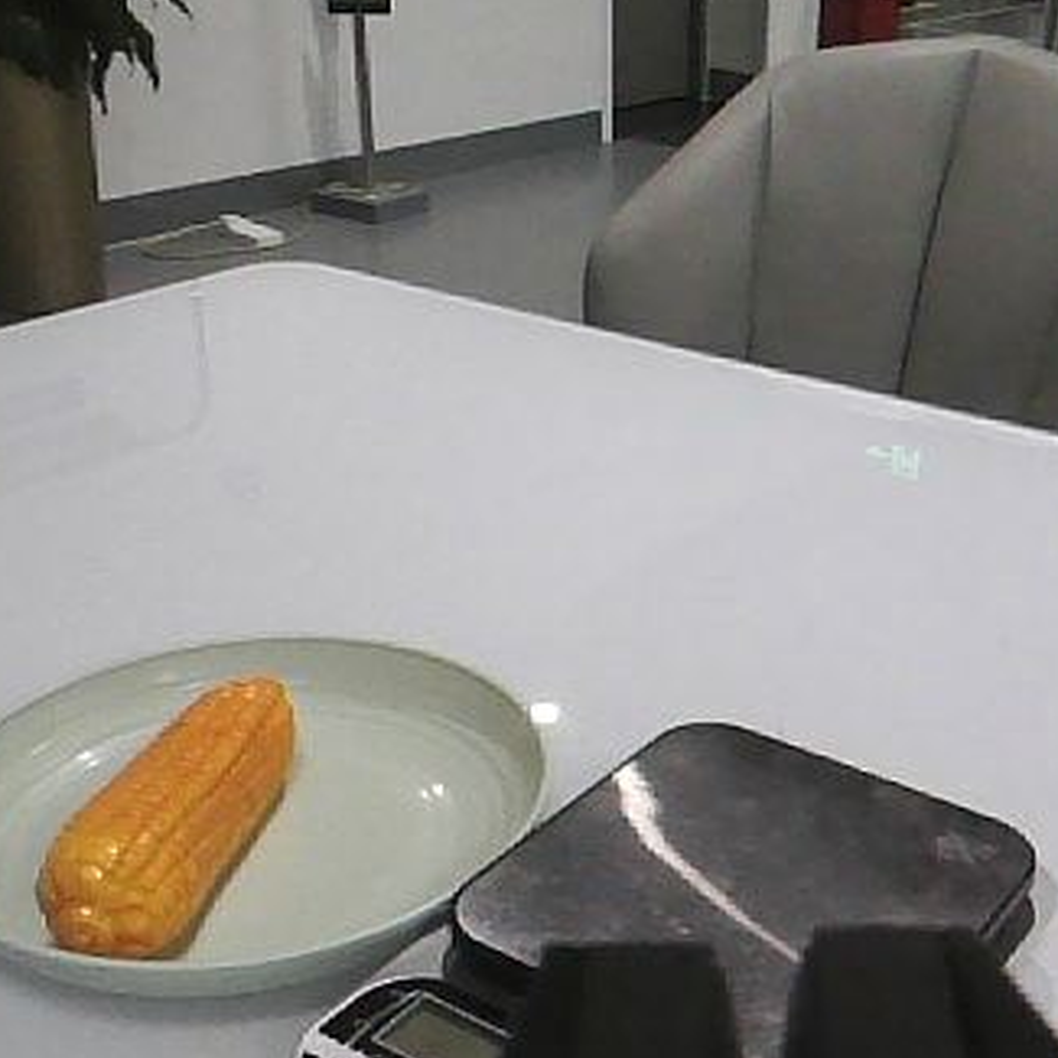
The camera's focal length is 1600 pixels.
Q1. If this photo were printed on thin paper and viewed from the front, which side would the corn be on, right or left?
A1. left

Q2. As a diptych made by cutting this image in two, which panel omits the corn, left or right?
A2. right

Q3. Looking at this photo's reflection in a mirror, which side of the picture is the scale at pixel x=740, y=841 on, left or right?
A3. left

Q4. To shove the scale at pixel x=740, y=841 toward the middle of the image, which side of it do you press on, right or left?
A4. right

